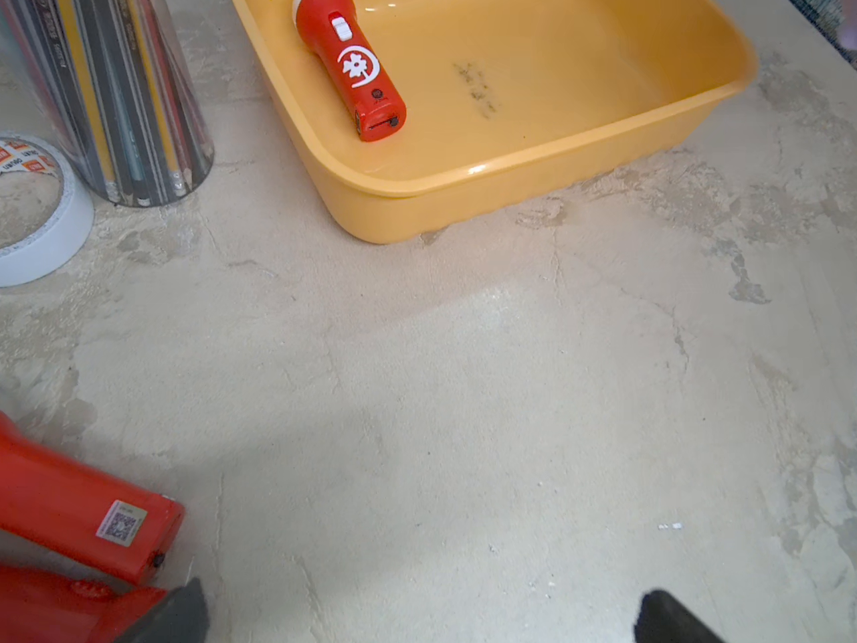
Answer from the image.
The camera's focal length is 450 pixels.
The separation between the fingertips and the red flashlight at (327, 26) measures 0.365 m.
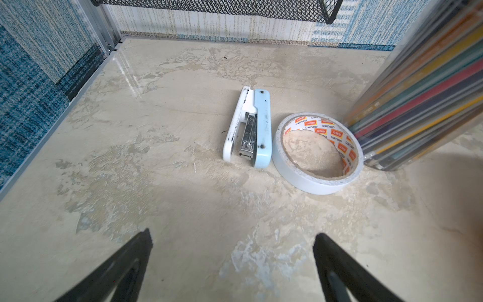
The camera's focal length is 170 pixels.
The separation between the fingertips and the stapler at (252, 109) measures 0.142 m.
